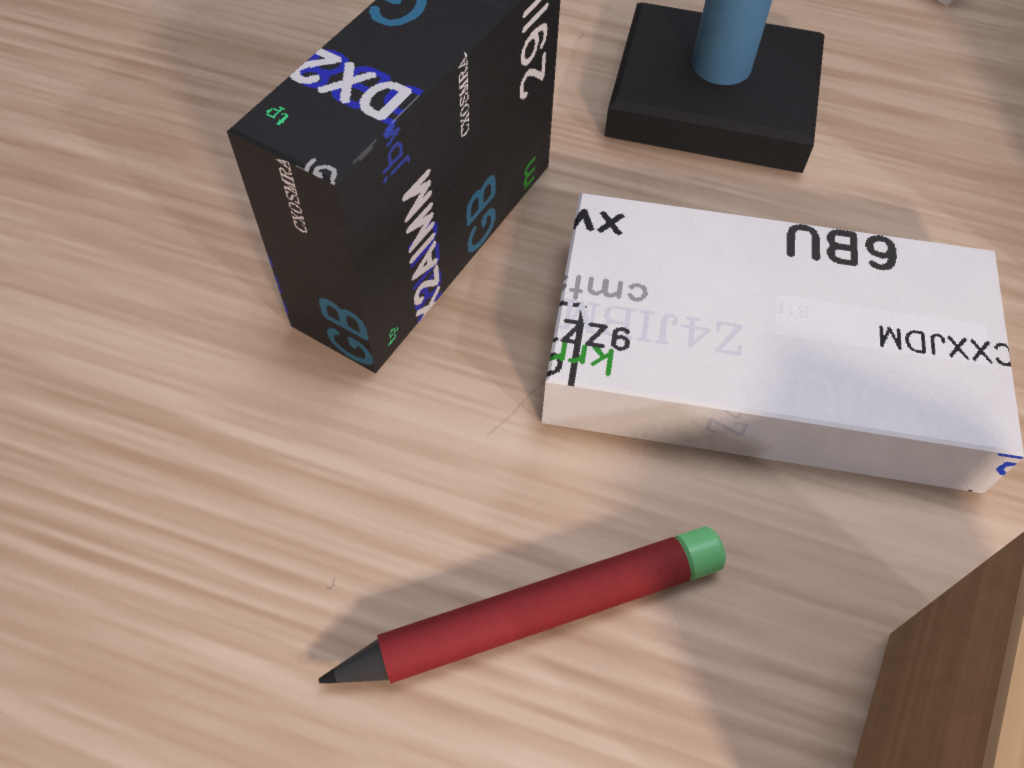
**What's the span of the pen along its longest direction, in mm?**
91 mm

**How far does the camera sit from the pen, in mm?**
190 mm

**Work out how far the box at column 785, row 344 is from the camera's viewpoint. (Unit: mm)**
213 mm

